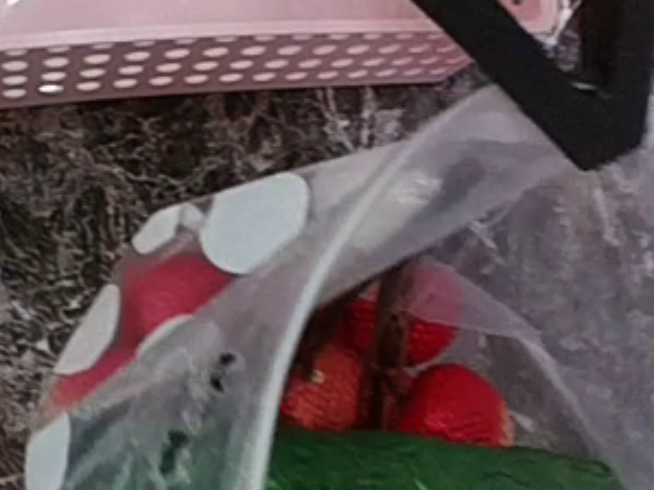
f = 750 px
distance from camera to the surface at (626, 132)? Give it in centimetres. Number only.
13
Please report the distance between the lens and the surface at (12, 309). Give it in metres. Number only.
0.28
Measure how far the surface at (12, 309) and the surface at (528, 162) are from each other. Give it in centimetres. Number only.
22
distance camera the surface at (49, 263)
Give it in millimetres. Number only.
285
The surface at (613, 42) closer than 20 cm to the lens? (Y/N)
Y
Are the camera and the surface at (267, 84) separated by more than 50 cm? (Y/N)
N
